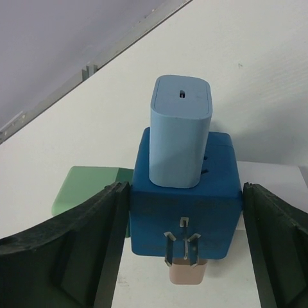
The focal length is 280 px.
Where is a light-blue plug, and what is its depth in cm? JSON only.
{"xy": [179, 131], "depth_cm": 11.3}
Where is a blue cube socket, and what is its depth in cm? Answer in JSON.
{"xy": [184, 199], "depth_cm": 13.1}
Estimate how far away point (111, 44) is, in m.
0.380
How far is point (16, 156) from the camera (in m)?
0.509
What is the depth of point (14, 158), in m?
0.514
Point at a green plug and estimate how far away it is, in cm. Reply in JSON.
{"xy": [88, 189], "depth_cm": 16.3}
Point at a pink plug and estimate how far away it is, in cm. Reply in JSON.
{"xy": [187, 274], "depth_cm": 18.6}
